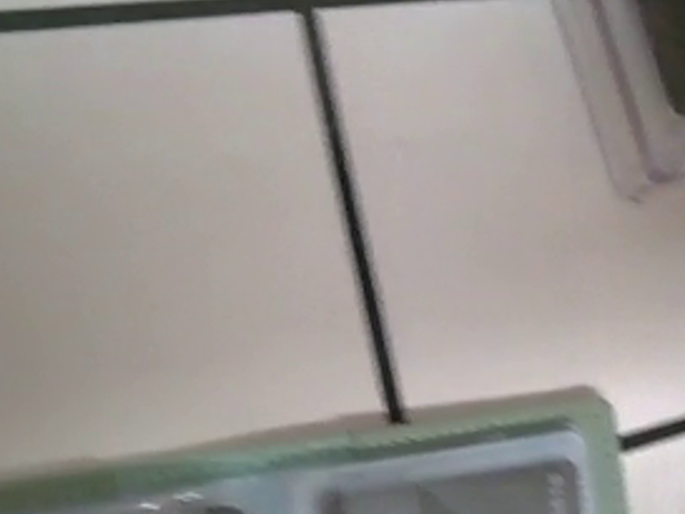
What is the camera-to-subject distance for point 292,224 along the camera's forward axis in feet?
0.621

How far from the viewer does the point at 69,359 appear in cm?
17.3

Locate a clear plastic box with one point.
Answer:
(646, 106)

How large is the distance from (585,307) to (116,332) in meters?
0.096

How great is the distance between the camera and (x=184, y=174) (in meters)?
0.184

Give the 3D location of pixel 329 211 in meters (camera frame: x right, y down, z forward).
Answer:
(-0.002, -0.008, 0.192)

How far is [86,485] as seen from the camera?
169mm

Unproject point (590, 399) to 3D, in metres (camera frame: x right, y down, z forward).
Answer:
(0.052, 0.030, 0.202)

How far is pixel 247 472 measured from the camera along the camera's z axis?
0.575 feet

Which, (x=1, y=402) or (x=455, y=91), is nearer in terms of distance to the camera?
(x=1, y=402)

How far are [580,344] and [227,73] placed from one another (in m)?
0.090

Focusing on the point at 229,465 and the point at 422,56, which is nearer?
the point at 229,465

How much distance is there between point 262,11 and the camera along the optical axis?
0.194m

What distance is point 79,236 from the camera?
0.580 feet

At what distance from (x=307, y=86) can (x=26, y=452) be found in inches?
3.30

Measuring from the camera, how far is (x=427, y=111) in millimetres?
202

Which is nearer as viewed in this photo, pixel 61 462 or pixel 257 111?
pixel 61 462

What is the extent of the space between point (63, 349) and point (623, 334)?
0.113 metres
